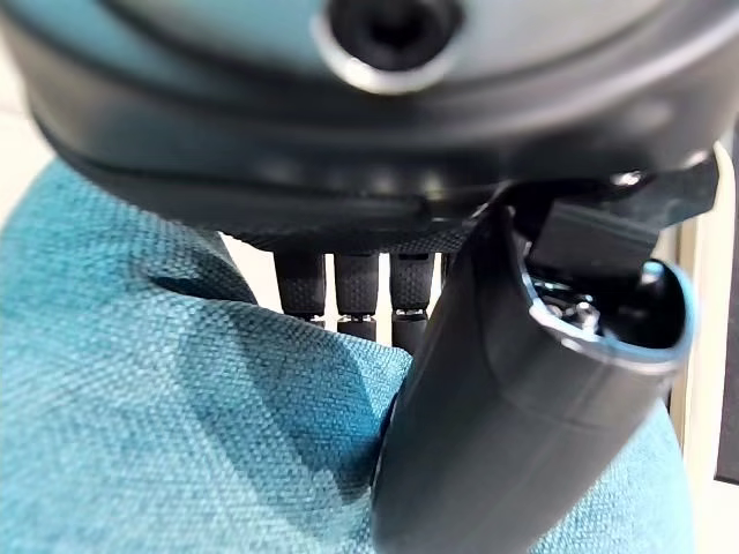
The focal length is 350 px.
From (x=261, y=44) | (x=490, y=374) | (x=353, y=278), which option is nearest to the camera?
(x=261, y=44)

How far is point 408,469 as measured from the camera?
0.083m

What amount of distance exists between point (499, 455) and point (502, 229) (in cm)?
4.3

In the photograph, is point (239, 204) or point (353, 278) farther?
point (353, 278)

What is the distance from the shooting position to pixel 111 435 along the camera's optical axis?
2.89 inches

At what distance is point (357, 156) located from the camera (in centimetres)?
5.1

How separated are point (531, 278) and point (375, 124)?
3.9 cm

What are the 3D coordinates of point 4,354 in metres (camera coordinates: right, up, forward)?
(-0.082, -0.014, 0.073)

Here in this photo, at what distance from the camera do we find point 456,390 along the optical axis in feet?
0.220

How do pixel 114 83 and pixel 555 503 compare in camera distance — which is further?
pixel 555 503

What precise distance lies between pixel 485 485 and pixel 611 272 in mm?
49

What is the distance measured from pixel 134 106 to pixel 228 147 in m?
0.012

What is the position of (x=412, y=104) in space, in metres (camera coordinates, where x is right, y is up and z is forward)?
(0.003, 0.024, 0.045)

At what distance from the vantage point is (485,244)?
6.6cm

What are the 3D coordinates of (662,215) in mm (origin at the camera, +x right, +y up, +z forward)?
(47, 13, 59)

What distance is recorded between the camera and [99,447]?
7.2 cm

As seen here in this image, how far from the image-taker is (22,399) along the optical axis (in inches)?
2.76

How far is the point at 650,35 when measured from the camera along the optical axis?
39 millimetres

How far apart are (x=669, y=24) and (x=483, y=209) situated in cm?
3.5

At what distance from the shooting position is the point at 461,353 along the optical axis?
0.215 feet

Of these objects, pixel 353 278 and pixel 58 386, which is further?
pixel 353 278

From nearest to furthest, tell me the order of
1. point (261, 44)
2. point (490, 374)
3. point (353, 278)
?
point (261, 44) < point (490, 374) < point (353, 278)

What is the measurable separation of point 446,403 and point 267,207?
0.050 m
